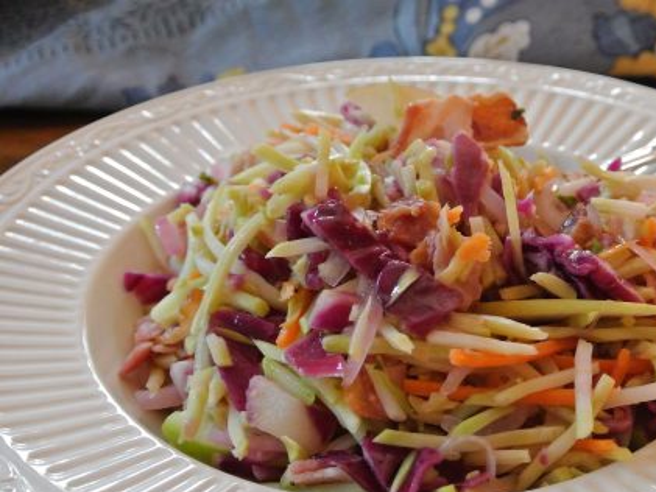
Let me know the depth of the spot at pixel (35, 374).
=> 39.3 centimeters
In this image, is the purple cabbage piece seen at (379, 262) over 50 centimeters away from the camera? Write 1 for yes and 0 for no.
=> 0
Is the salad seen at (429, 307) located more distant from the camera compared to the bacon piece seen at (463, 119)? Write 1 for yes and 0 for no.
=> 0
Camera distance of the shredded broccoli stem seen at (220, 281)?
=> 40.7 centimeters
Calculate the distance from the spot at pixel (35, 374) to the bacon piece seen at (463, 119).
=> 13.9 centimeters
